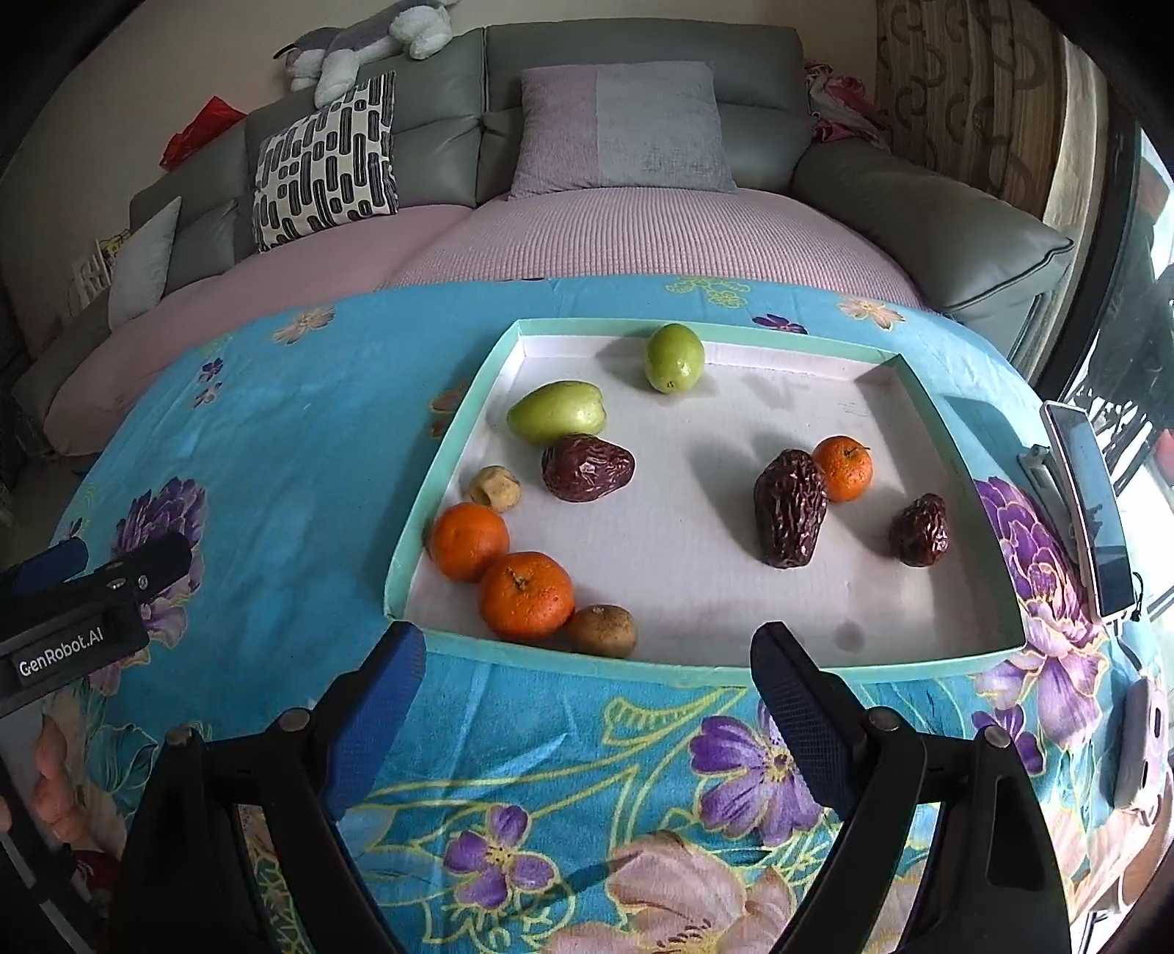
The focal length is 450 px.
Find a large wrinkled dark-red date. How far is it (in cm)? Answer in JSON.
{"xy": [585, 468], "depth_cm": 21.4}
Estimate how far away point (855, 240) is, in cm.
49.3
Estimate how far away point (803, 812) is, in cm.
12.9
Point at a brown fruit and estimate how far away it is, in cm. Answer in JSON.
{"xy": [789, 492], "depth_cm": 19.2}
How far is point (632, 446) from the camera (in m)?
0.26
